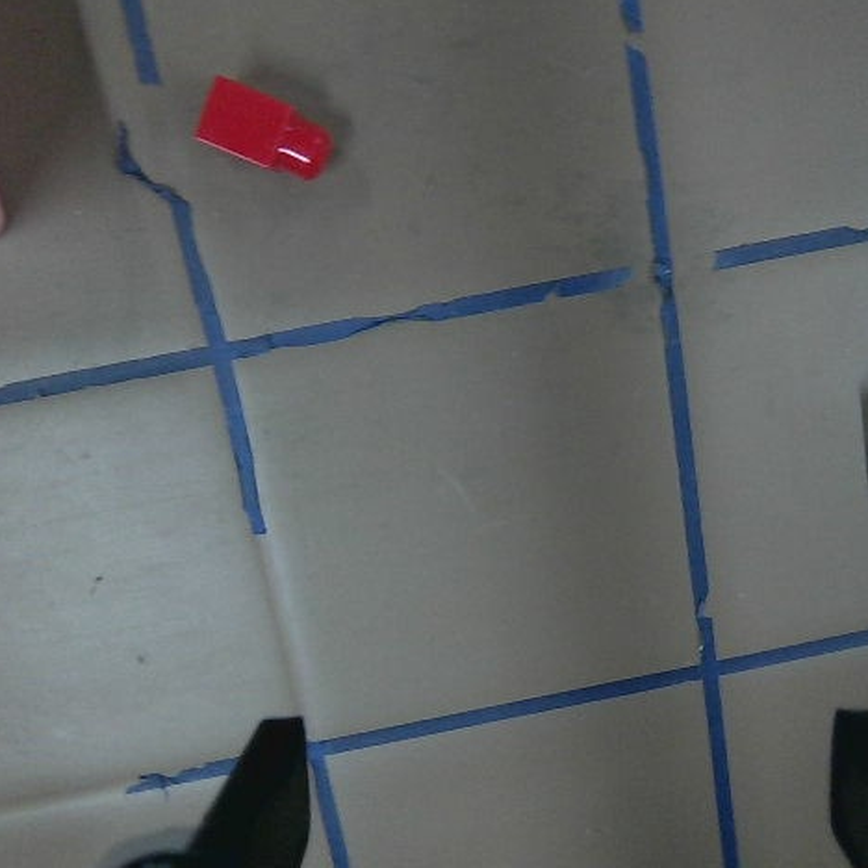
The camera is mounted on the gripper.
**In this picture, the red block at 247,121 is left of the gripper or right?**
Left

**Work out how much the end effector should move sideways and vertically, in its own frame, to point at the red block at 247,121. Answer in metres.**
Left: 0.131m, then up: 0.171m

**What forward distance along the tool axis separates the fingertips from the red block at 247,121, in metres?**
0.262m

